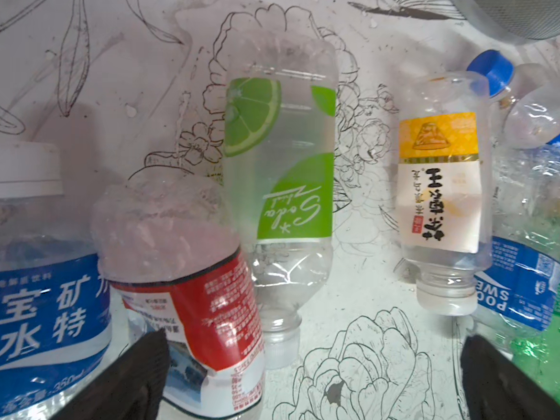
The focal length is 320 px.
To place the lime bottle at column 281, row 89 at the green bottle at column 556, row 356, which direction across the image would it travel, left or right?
right
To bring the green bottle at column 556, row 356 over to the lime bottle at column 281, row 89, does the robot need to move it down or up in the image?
up
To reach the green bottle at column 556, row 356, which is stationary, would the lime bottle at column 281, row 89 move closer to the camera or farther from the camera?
farther
